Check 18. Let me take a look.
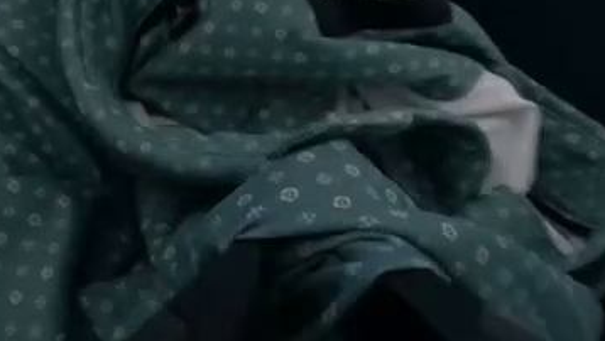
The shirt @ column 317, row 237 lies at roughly 4 inches from the camera.
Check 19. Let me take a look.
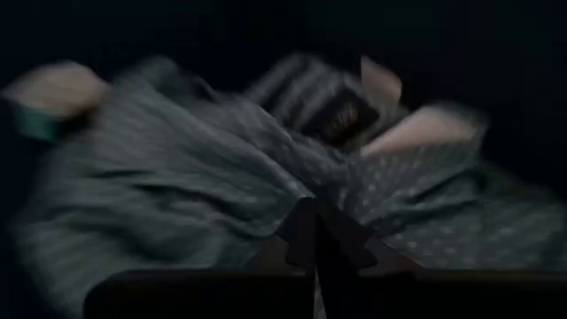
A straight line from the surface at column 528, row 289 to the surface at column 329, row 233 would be 2 inches long.
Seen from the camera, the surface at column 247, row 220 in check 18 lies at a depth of 4 inches.
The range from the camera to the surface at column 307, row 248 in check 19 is 3 inches.
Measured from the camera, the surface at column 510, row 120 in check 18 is 6 inches away.
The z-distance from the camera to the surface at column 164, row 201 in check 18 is 5 inches.
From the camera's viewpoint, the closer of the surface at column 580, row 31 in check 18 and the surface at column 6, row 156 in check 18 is the surface at column 6, row 156 in check 18.
